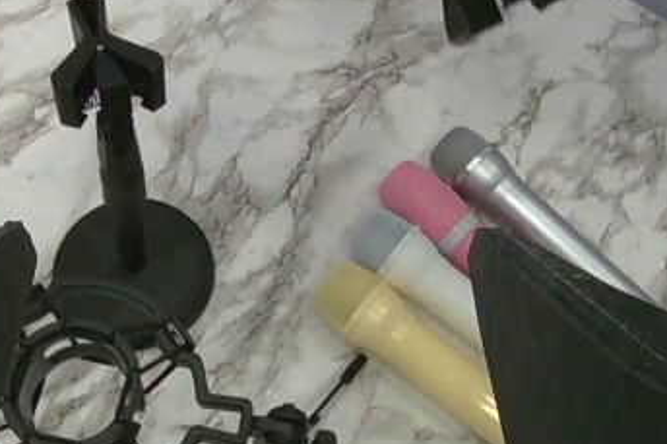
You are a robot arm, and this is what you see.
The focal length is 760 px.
how much further forward from fingertips to the pink microphone at x=413, y=194
Report lengths in inches. Digits only.
9.7

Can you tell how far the white microphone at x=392, y=247 is from the camera? Report lengths in inches. Digits only.
20.1

Along the approach direction, how far is the cream microphone at x=357, y=301 past the fingertips? Report lengths in inches. Digits only.
6.3

Under 7 inches from my fingertips to the clip stand at x=134, y=256? True or false?
False

The white microphone at x=392, y=247 sits on which side of the fingers, left or right?
right

Align with the cream microphone at x=357, y=301: left or right?
right

Lateral offset, tool tip to the pink microphone at x=413, y=194? Report lengths in inches.
right 3.8

